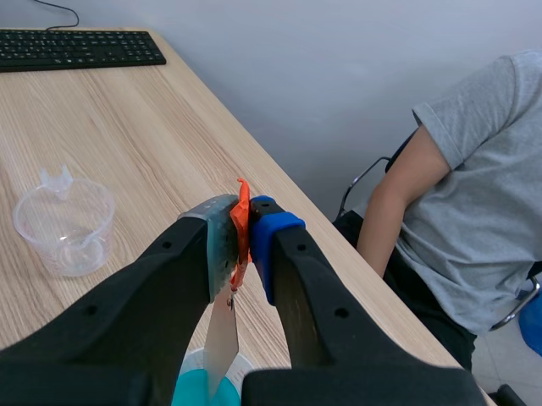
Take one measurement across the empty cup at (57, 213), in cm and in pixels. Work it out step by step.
Actual size ≈ 10.8 cm
Edges: (28, 191), (109, 254)
Apparent size = √((109 − 28)² + (254 − 191)²) = 103 px
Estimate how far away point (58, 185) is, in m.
0.38
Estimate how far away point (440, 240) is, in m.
0.69
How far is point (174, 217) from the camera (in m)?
0.49
